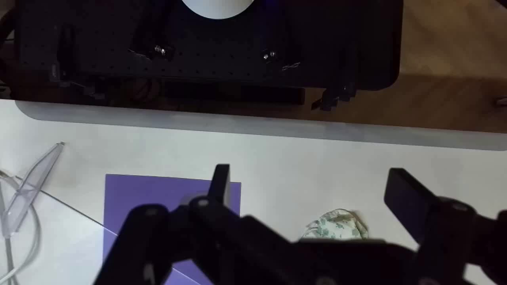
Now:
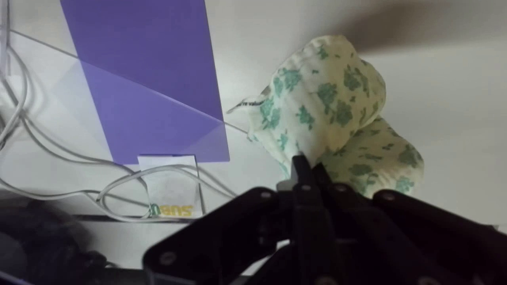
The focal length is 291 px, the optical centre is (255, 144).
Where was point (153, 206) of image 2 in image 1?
out of view
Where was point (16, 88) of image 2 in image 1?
[20, 247]
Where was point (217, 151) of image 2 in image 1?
out of view
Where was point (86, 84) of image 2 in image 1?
[100, 252]
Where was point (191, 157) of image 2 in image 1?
out of view
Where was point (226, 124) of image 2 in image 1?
out of view
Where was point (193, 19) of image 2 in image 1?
hidden
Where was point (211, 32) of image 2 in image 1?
hidden
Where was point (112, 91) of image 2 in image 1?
hidden
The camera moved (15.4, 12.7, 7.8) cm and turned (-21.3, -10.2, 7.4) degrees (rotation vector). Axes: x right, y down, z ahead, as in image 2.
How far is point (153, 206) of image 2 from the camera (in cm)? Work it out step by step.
Same point in image 1: out of view, so can't triangulate
Estimated depth: about 65.5 cm
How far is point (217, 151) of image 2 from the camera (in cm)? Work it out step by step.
Same point in image 1: out of view, so can't triangulate
Estimated depth: about 58.5 cm
